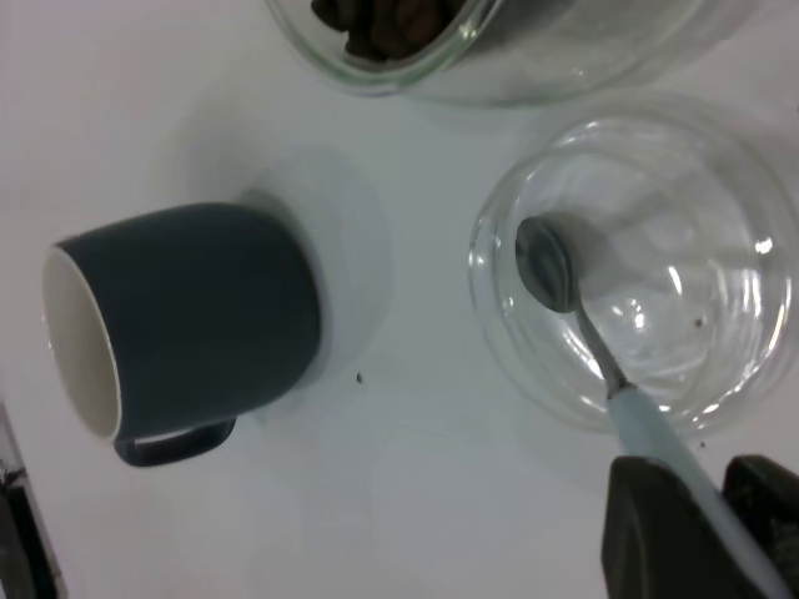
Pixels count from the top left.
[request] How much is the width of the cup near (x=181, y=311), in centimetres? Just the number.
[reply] 11.1
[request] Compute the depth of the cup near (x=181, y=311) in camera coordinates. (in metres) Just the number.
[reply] 0.276
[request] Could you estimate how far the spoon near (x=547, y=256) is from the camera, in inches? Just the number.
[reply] 8.6
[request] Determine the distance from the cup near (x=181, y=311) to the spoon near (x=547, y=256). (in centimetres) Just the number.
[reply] 13.5
